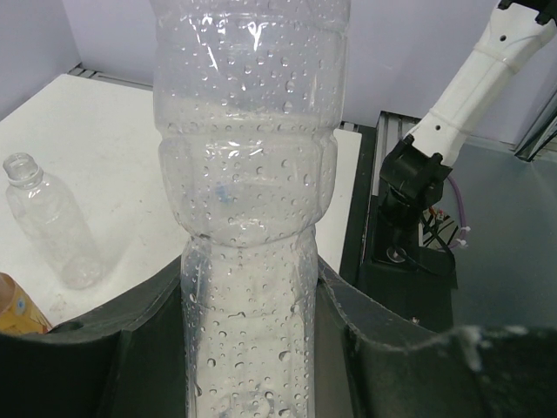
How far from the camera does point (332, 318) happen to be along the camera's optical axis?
0.08 meters

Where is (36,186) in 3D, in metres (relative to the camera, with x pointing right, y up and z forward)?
(-0.250, 0.023, 0.378)

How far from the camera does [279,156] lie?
0.09 meters

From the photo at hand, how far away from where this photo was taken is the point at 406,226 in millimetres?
599

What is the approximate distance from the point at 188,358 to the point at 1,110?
851 mm

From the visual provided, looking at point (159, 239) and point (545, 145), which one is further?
point (545, 145)

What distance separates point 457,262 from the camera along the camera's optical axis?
0.59m

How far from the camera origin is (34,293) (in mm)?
490

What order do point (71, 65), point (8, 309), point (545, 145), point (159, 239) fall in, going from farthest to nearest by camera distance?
1. point (71, 65)
2. point (545, 145)
3. point (159, 239)
4. point (8, 309)

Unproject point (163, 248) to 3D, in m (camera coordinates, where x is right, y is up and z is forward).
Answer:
(-0.172, -0.059, 0.556)

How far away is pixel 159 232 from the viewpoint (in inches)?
22.71

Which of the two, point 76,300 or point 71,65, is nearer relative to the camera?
point 76,300

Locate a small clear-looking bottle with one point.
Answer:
[52,222]

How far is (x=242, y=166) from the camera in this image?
0.09m

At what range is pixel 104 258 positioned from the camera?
53.7 centimetres

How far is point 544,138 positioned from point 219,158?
85.4 centimetres

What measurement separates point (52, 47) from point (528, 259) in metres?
1.03

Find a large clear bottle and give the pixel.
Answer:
[248,148]
